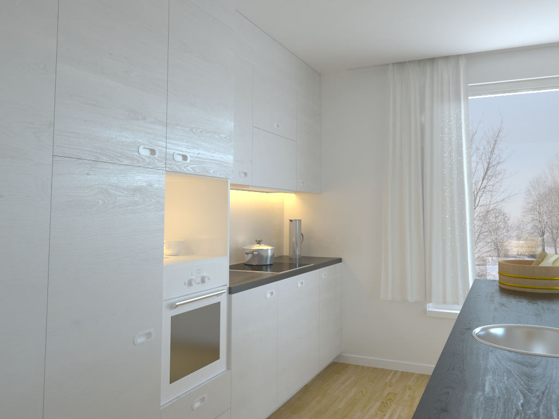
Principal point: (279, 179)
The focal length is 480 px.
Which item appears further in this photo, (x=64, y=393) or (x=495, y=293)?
(x=495, y=293)

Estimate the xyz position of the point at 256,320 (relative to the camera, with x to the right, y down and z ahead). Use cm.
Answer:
(-14, 86, 292)

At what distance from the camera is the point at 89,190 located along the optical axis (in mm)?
1774

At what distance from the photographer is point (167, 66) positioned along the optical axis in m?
2.21

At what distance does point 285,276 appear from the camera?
10.9 feet

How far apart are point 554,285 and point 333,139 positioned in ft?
8.06

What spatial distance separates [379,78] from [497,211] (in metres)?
1.56

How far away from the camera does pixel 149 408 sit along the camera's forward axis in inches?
80.1

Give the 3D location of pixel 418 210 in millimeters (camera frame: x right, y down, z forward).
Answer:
(1195, 273, 4138)

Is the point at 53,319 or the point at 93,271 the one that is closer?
the point at 53,319

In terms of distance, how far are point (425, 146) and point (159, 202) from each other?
2.71 m

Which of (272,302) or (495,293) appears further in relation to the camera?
(272,302)

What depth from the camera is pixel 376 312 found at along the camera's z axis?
4.32 m

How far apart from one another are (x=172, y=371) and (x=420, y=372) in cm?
266

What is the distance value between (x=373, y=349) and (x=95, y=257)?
3.19 m

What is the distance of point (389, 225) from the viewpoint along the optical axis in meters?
4.24

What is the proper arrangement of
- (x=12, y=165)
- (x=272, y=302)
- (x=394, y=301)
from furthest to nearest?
(x=394, y=301), (x=272, y=302), (x=12, y=165)

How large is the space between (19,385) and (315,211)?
335 centimetres

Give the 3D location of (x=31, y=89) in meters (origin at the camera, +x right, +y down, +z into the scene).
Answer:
(-0.80, -0.29, 1.56)

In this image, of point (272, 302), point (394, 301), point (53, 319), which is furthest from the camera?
point (394, 301)

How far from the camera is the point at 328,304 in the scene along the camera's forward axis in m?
4.13

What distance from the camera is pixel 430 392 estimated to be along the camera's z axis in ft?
3.61

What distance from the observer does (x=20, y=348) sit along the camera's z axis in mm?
1504
